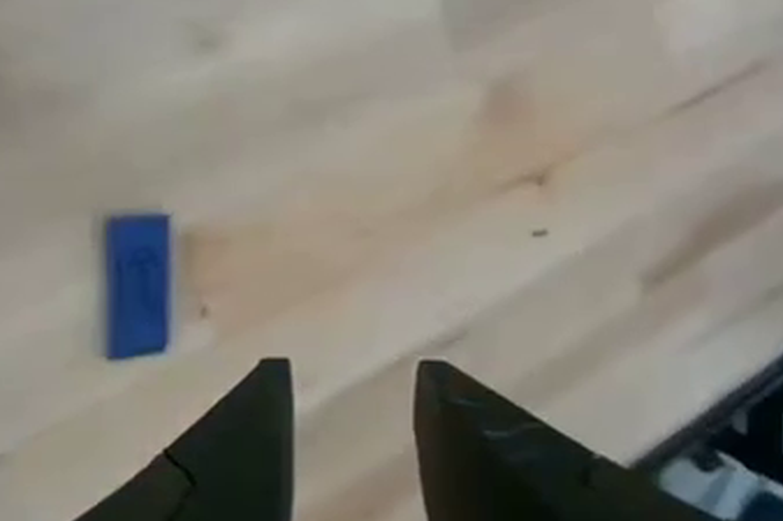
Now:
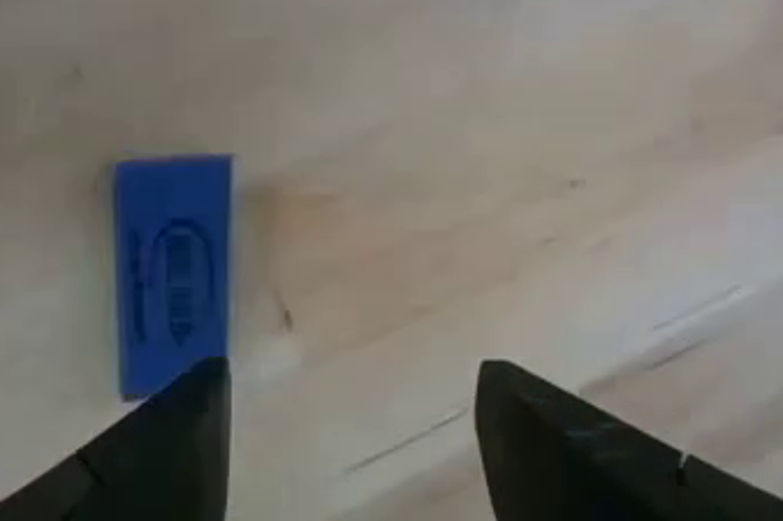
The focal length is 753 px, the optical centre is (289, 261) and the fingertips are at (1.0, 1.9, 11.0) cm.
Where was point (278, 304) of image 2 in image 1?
[199, 302]
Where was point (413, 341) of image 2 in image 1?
[283, 326]
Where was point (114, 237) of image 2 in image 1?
[106, 262]
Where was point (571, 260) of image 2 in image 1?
[375, 275]
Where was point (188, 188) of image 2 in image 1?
[146, 234]
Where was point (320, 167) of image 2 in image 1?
[219, 222]
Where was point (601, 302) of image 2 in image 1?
[398, 302]
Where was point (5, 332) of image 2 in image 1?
[44, 318]
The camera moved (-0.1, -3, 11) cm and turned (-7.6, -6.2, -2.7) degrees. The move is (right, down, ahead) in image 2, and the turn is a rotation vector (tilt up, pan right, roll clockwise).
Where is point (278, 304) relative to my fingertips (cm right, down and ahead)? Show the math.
Match in image 1: (199, 302)
Lens distortion: small
Corrected for the turn = (199, 302) rotated by (7.6, 6.2, 2.7) degrees = (281, 200)
Shift in y = 200 − 304 = -104 px
Pixels from centre = 200 − 261 = -61 px
Depth = (focal length × move down − pixels from centre × move ahead) ÷ shift = (753 × (-3) − (-61) × 11) ÷ (-104) = (-2259 − (-671)) ÷ (-104) = -1588 ÷ (-104) = 15.3 cm
Right of the camera = (x − centre x) × depth ÷ focal length = (278 − 289) × 15.3 ÷ 753 = -0.2 cm
Down from the camera = (y − centre y) × depth ÷ focal length = (304 − 261) × 15.3 ÷ 753 = 0.9 cm
Offset = (right, down, depth) − fingertips = (-0.2, 0.9, 15.3) − (1.0, 1.9, 11.0) = (-1.2, -1.0, 4.3) cm
Would the fingertips close on that exact spot? no
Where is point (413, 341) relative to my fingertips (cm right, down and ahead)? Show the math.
Match in image 1: (283, 326)
Lens distortion: small
Corrected for the turn = (283, 326) rotated by (7.6, 6.2, 2.7) degrees = (364, 228)
Shift in y = 228 − 341 = -113 px
Pixels from centre = 228 − 261 = -33 px
Depth = (focal length × move down − pixels from centre × move ahead) ÷ shift = (753 × (-3) − (-33) × 11) ÷ (-113) = (-2259 − (-363)) ÷ (-113) = -1896 ÷ (-113) = 16.8 cm
Right of the camera = (x − centre x) × depth ÷ focal length = (413 − 289) × 16.8 ÷ 753 = 2.8 cm
Down from the camera = (y − centre y) × depth ÷ focal length = (341 − 261) × 16.8 ÷ 753 = 1.8 cm
Offset = (right, down, depth) − fingertips = (2.8, 1.8, 16.8) − (1.0, 1.9, 11.0) = (1.8, -0.1, 5.8) cm
Would the fingertips close on that exact spot? no
